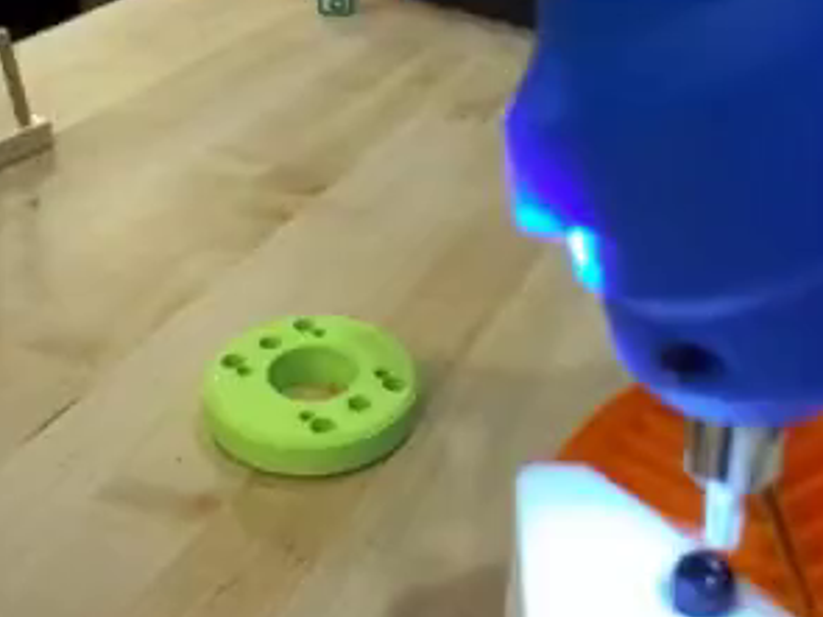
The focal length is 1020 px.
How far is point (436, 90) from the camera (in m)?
0.723
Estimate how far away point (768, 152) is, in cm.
8.1
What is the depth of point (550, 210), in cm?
9.6
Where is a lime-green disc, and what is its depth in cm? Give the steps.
Location: (311, 392)
Opposite edges: (205, 396), (417, 396)
Size in pixels = 417 - 205 = 212 px
True size ≈ 8.5 cm
Depth = focal length × true size / size in pixels = 1020 × 8.5 / 212 = 40.9 cm
